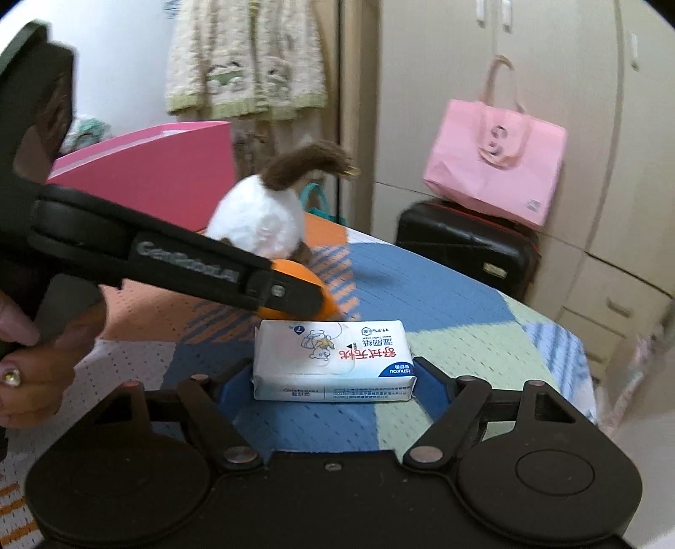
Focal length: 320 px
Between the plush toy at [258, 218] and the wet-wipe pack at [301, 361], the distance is 94 mm.
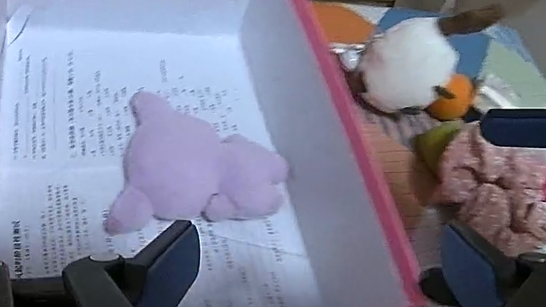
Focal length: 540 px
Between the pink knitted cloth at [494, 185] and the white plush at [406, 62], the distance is 117 mm.
